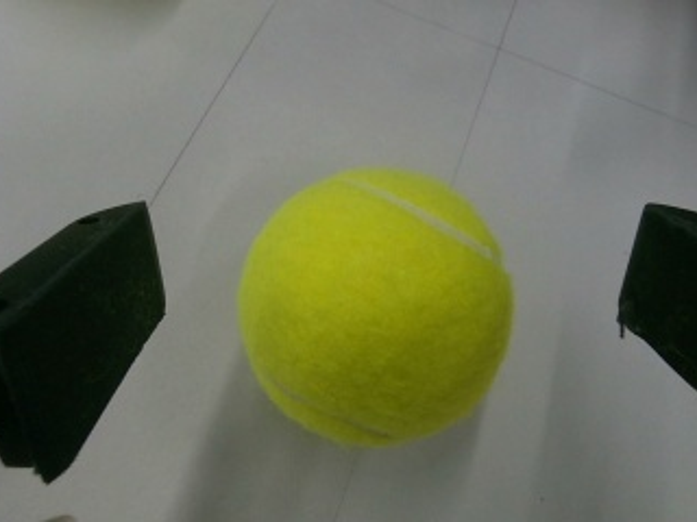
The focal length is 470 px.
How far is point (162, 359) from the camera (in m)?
0.139
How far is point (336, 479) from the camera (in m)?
0.134
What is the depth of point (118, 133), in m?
0.162
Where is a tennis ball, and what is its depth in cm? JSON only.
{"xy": [375, 288], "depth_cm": 8.9}
